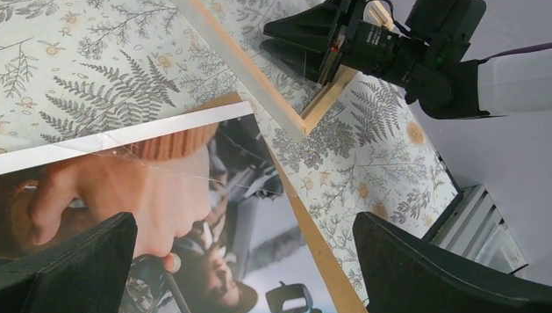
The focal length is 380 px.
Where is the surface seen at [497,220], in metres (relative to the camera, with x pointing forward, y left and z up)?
(0.682, -0.388, -0.112)

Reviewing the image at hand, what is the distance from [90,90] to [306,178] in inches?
10.09

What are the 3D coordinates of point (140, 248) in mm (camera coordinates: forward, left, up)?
(320, 118, -80)

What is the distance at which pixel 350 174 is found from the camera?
0.508m

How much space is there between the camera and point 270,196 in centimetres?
41.5

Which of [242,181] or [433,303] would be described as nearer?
[433,303]

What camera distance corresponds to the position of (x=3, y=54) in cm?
30.9

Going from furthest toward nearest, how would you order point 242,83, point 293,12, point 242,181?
point 293,12 → point 242,83 → point 242,181

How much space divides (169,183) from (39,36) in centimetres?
17.8

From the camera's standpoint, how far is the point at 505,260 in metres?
0.656

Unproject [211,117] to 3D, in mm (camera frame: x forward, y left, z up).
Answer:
(403, 70, 42)

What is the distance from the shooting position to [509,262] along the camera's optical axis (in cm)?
65.8

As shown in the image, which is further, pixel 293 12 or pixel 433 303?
pixel 293 12

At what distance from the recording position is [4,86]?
0.302m

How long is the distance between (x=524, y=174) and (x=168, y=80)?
59.3cm

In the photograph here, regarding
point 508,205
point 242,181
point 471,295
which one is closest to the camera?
point 471,295

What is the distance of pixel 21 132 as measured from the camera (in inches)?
11.73

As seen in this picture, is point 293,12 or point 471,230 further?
point 471,230

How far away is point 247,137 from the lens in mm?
422

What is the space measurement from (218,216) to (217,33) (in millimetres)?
209

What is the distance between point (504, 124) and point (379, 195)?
0.904 ft

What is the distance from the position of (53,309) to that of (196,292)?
0.269 meters

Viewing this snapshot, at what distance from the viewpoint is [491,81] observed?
0.384 metres
